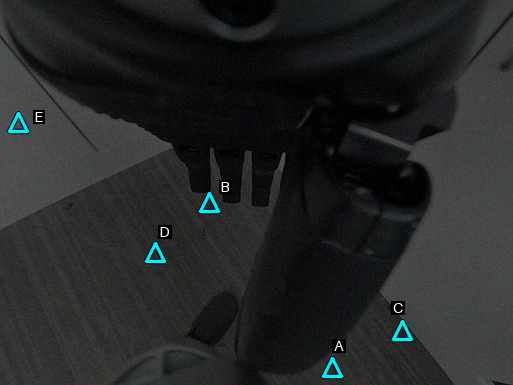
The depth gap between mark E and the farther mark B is 23.1 centimetres.
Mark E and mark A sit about 80.4 centimetres from each other.
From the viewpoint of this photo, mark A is 55.0 centimetres away.
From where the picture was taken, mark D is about 60.2 centimetres away.
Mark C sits 59.3 centimetres from the camera.
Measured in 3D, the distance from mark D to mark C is 63.3 centimetres.
